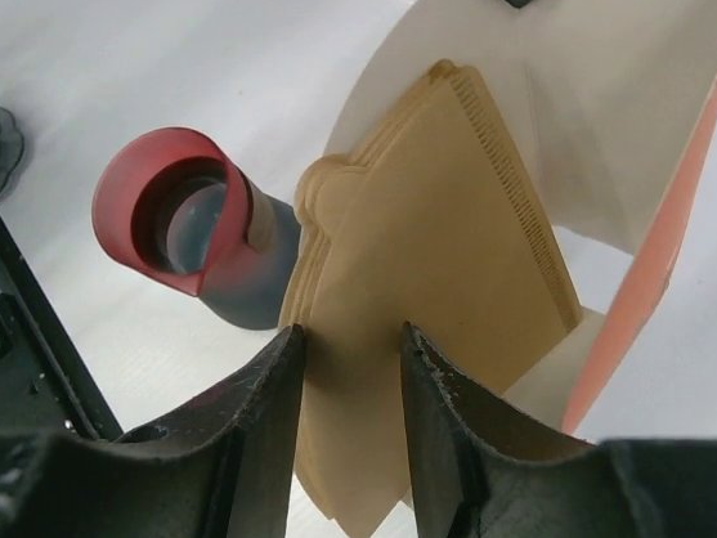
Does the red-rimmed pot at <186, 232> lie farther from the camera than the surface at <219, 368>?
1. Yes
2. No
2
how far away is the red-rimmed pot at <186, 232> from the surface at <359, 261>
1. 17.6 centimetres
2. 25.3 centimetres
1
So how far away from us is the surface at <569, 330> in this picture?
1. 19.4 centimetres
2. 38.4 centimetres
1
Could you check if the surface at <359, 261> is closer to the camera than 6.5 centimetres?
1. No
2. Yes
1
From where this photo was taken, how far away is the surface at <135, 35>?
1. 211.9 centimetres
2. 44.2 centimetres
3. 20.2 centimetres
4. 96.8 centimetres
2
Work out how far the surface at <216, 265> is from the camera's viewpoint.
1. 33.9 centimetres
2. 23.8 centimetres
2
